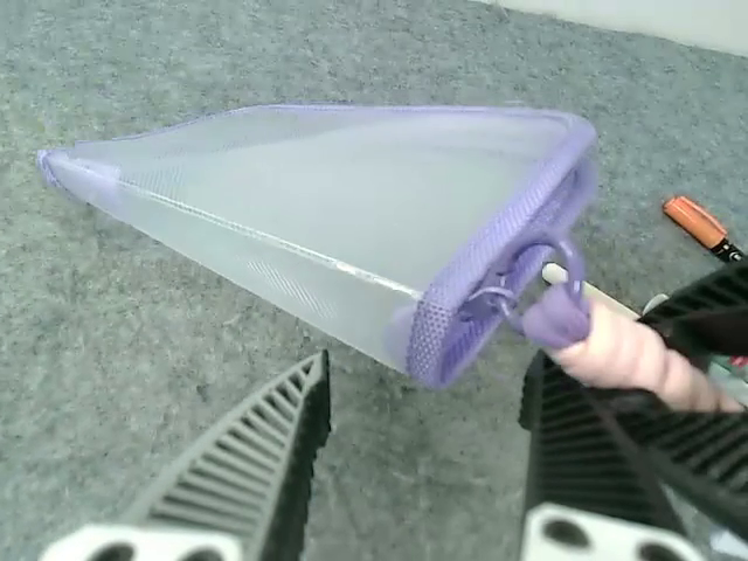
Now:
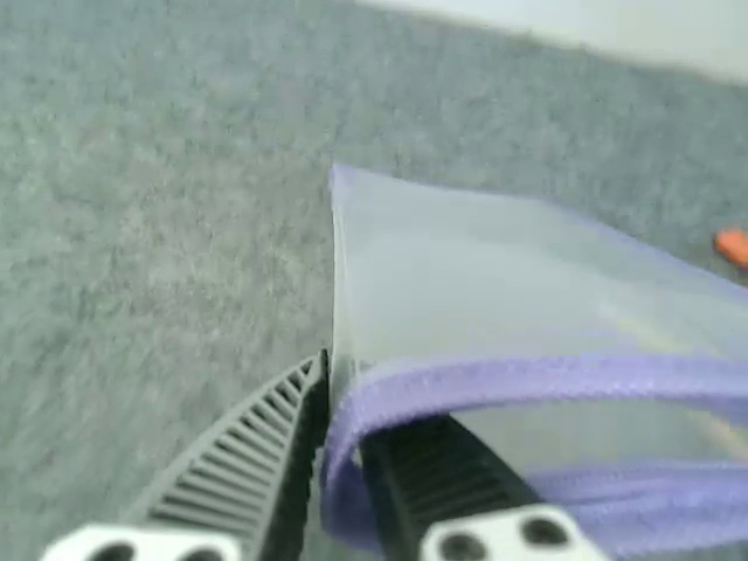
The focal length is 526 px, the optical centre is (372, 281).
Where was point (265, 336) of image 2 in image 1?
[245, 310]
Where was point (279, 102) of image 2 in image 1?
[252, 81]
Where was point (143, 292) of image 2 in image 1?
[130, 272]
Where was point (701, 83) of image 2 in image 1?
[664, 50]
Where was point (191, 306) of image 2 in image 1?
[175, 284]
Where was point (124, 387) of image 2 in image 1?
[118, 360]
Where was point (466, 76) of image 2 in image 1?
[434, 50]
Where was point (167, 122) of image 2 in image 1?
[143, 105]
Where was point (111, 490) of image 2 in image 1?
[112, 451]
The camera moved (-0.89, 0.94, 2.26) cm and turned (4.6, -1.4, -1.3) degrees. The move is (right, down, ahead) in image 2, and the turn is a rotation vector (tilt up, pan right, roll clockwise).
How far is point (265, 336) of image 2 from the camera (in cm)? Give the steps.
Same point in image 1: (245, 310)
Lens distortion: small
Without the rotation = (245, 310) rotated by (-4.6, 1.4, 1.3) degrees = (257, 350)
Parallax in y = 350 - 336 = 14 px
Pixels from centre = 350 - 281 = 69 px
Depth = (focal length * move down - pixels from centre * move ahead) / parallax = (526 * 0.94 - 69 * 2.26) / 14 = (494.44 - 155.94) / 14 = 338.5 / 14 = 24.2 cm
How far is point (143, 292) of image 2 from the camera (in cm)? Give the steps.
Same point in image 1: (130, 272)
Lens distortion: small
Without the rotation = (130, 272) rotated by (-4.6, 1.4, 1.3) degrees = (145, 309)
Parallax in y = 309 - 292 = 17 px
Pixels from centre = 309 - 281 = 28 px
Depth = (focal length * move down - pixels from centre * move ahead) / parallax = (526 * 0.94 - 28 * 2.26) / 17 = (494.44 - 63.28) / 17 = 431.16 / 17 = 25.4 cm
